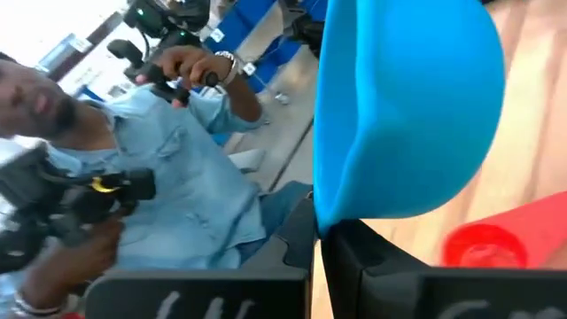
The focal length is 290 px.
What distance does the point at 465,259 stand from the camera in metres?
0.249

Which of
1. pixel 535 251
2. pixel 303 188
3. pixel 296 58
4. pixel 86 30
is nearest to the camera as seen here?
pixel 535 251

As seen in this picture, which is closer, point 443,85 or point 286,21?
point 443,85

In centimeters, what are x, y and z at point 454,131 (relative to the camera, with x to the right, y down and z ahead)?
(4.0, -0.7, 6.7)

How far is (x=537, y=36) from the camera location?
0.362 meters

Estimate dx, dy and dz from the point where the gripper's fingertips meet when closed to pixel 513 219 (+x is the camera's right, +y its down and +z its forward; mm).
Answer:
(177, 29, 124)

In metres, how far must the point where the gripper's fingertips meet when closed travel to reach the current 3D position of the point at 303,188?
0.603

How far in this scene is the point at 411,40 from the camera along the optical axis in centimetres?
6.2

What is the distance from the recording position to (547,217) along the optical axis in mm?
221

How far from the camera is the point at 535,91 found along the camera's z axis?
317 millimetres

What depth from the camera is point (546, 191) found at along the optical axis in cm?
25.2

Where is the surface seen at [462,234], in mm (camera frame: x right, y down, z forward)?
(158, 65, 253)

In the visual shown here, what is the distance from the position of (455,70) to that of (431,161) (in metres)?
0.021

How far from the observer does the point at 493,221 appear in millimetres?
241

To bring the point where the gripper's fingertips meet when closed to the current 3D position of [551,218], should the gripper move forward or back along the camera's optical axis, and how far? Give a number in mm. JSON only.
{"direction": "forward", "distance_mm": 110}

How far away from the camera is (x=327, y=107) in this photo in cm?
13.1

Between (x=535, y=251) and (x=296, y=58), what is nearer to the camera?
(x=535, y=251)

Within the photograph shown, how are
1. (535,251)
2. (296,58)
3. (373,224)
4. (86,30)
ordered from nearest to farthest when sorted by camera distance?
(535,251), (373,224), (86,30), (296,58)

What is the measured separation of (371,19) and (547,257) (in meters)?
0.243

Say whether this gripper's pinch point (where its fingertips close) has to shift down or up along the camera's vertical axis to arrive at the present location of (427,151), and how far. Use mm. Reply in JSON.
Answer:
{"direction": "up", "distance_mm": 21}

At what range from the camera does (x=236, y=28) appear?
9.494 feet

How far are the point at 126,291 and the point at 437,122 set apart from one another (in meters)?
0.067

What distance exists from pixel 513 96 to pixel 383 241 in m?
0.372

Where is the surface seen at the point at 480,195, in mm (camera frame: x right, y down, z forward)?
(200, 35, 290)

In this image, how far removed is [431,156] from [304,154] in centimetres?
214.3

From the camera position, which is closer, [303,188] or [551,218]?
[551,218]
